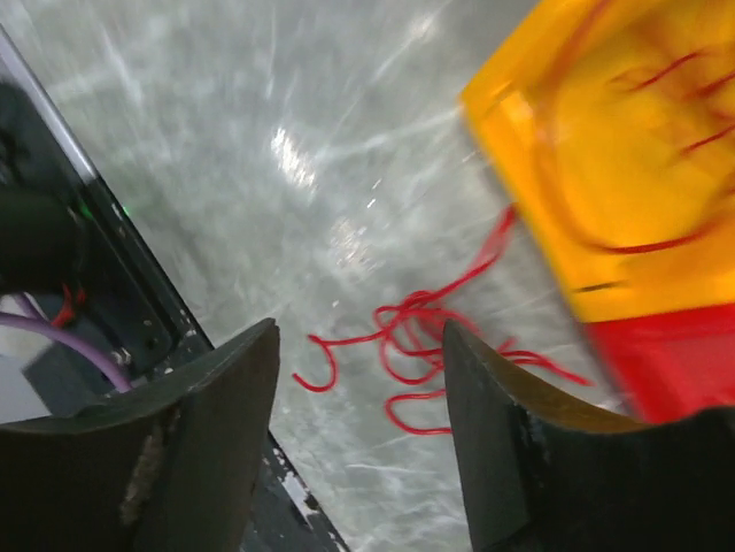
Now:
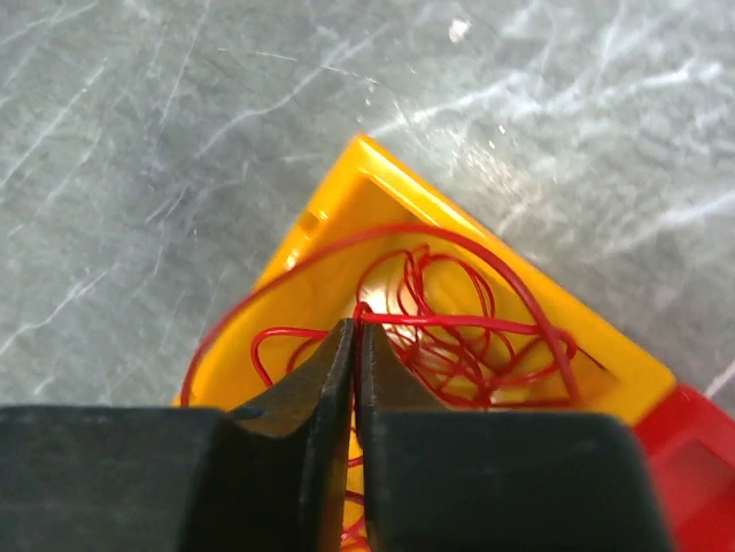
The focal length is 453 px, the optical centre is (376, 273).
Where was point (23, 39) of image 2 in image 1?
out of view
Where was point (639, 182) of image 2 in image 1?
out of view
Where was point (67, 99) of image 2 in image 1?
out of view
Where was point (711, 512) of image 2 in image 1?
out of view
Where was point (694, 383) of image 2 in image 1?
out of view
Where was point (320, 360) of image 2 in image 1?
on the gripper
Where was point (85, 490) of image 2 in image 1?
on the gripper
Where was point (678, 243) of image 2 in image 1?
out of view
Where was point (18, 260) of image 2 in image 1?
out of view
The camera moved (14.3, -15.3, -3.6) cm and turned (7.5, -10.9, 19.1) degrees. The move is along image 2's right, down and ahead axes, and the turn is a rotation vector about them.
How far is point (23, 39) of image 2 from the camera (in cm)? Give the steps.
In image 1: out of view, so can't triangulate
Depth by eye: about 30.7 cm
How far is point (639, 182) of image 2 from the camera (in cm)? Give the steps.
In image 1: out of view, so can't triangulate
Depth by eye: about 18.8 cm
